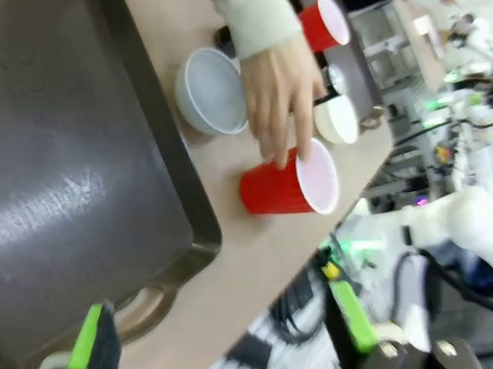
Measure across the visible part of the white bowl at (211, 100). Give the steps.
Physical size ≈ 11.1 cm
Opposite edges: (201, 49), (216, 134)
Apparent size = √((216 − 201)² + (134 − 49)²) = 86 px
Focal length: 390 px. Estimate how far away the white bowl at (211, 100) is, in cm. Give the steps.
Depth = focal length × physical size / apparent size = 390 × 11.1 / 86 = 50.3 cm
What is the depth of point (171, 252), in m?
0.456
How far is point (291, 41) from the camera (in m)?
0.393
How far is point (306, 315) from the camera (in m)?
0.793
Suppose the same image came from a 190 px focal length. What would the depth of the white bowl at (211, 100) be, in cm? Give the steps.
Depth = focal length × physical size / apparent size = 190 × 11.1 / 86 = 24.5 cm
